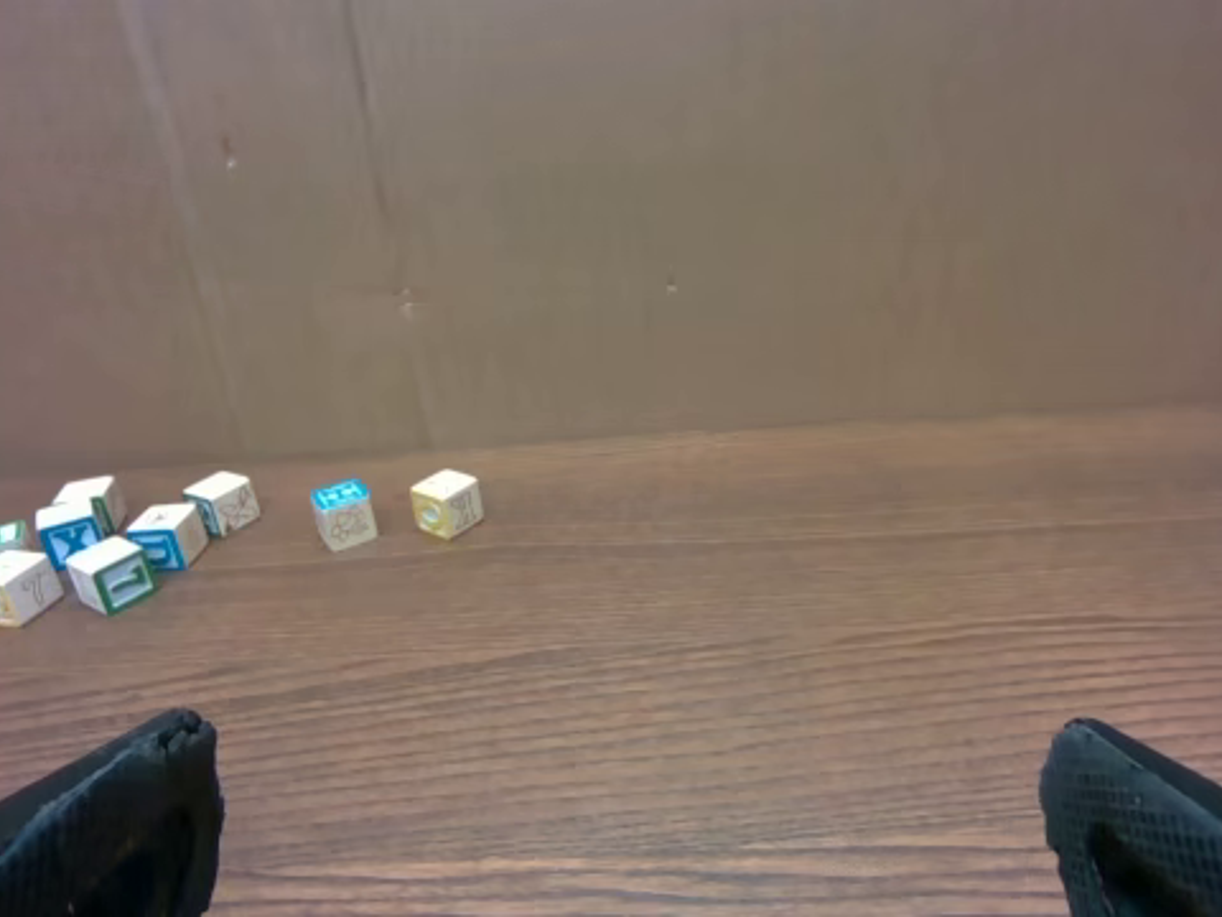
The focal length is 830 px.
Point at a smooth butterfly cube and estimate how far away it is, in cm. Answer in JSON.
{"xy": [110, 571], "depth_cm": 45.7}
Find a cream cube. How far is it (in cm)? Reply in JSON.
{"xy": [14, 587], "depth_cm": 45.0}
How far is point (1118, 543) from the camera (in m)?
0.457
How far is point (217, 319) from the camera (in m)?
0.607
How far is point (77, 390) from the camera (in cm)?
63.8
